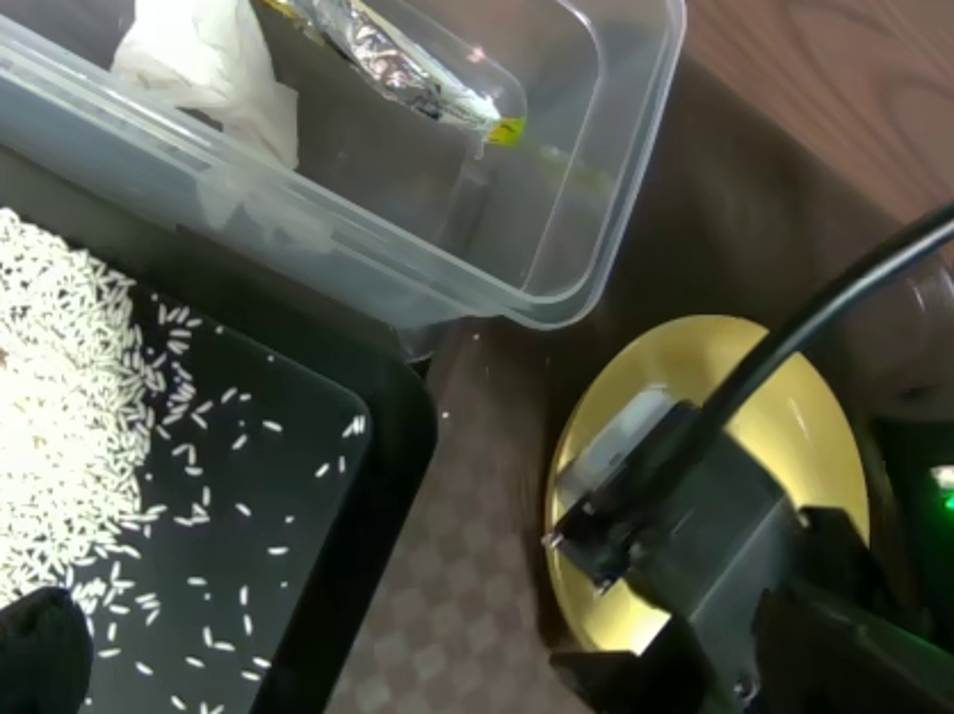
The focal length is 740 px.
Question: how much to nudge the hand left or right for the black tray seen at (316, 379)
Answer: left: 0.038 m

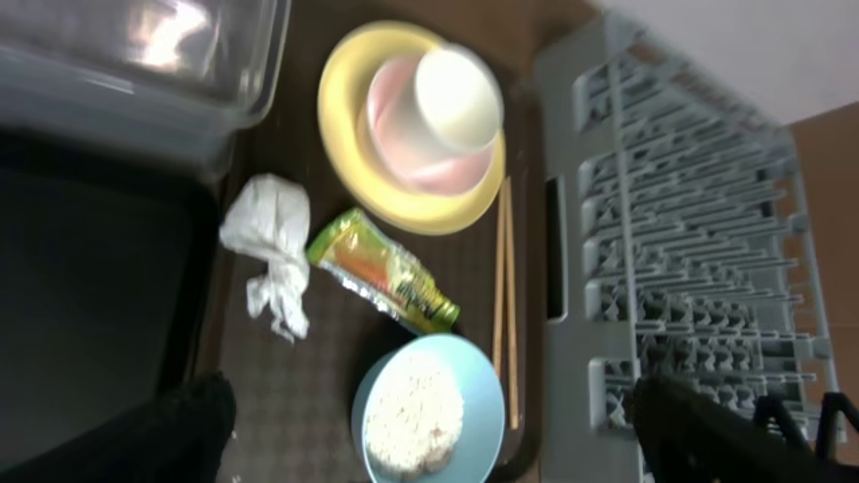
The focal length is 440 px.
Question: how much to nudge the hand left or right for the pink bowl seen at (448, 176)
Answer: right: 0.013 m

